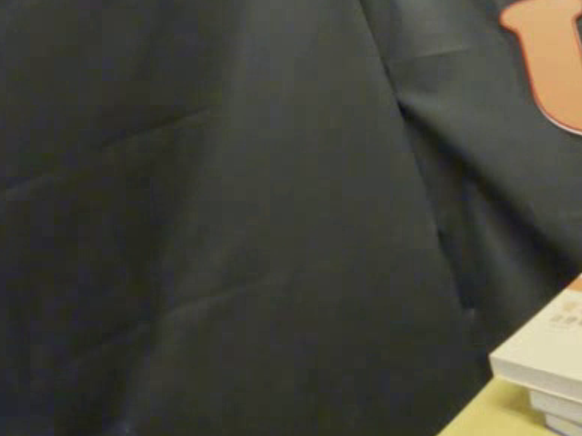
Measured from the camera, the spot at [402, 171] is 36.9 in away.
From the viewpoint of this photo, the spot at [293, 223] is 34.3 in away.
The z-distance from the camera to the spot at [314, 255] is 34.7 in.
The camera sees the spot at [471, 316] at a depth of 39.5 in.
